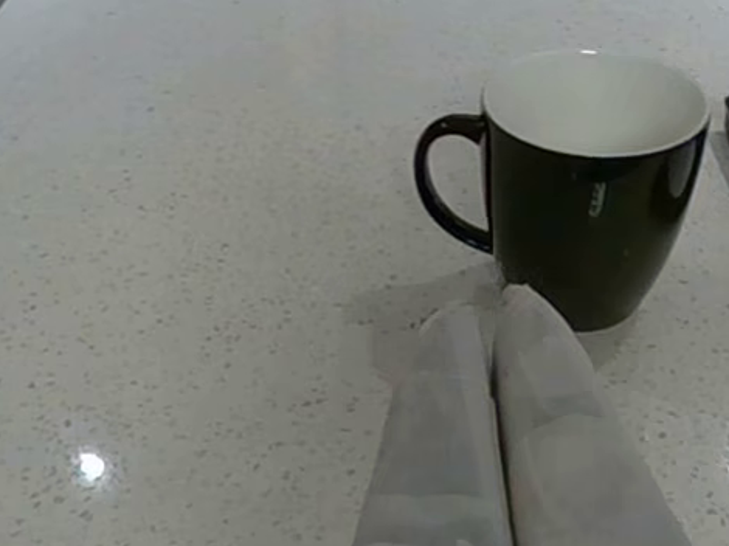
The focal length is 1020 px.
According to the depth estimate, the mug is 38.7 cm from the camera.
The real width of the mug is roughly 9.8 cm.
